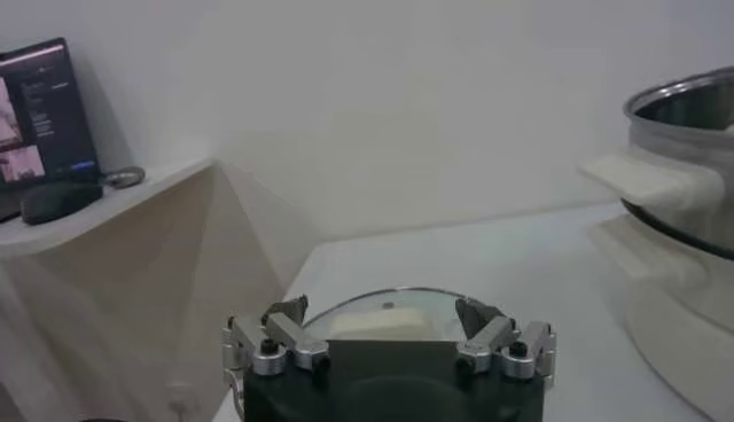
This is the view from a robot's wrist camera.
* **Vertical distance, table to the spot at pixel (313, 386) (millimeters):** 221
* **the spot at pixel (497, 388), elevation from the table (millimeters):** 207
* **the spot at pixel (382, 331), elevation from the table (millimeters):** 72
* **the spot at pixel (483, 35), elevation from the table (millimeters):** 293
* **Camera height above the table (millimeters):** 307
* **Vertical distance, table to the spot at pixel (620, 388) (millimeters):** 0
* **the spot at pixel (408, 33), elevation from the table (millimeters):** 324
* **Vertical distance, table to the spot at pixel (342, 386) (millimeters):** 218
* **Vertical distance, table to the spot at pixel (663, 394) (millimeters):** 0
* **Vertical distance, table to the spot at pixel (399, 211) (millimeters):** 35
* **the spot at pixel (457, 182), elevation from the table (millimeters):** 71
